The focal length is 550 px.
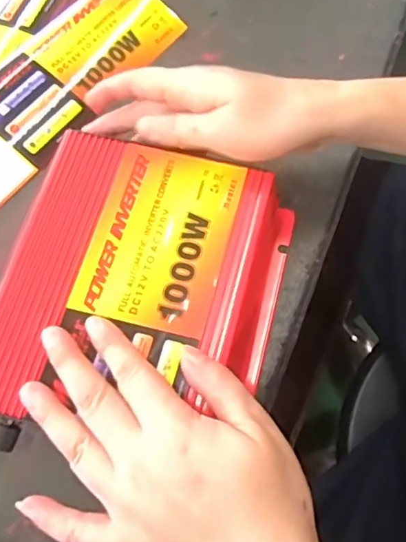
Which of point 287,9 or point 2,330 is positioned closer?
point 2,330

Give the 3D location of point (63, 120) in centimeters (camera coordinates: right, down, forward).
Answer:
(-10.6, -11.9, 42.9)

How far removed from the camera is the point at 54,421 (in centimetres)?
31.4

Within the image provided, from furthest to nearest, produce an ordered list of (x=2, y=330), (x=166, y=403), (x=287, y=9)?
1. (x=287, y=9)
2. (x=2, y=330)
3. (x=166, y=403)

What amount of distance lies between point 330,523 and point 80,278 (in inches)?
14.68

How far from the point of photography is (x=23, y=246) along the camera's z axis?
364 millimetres

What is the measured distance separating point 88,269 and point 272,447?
0.475 ft

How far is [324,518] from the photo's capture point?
1.892 feet

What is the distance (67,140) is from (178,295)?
0.417 feet

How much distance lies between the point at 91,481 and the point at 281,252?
7.11 inches

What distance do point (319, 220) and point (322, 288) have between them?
1.862 feet

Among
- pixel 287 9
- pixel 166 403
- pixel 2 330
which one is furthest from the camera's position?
pixel 287 9

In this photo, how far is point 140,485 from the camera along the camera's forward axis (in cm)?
29.0

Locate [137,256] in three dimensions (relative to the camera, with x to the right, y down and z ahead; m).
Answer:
(-0.037, -0.012, 0.339)

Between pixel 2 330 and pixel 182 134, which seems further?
pixel 2 330

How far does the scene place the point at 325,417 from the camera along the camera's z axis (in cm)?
105.9

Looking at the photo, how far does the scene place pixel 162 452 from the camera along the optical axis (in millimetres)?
287

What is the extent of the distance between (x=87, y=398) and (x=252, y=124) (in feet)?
0.550

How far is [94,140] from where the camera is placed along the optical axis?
35.9 cm

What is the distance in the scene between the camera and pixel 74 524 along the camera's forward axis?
307mm

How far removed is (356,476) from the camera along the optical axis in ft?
1.835

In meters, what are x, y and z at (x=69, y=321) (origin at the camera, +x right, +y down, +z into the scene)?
(-0.073, 0.025, 0.336)
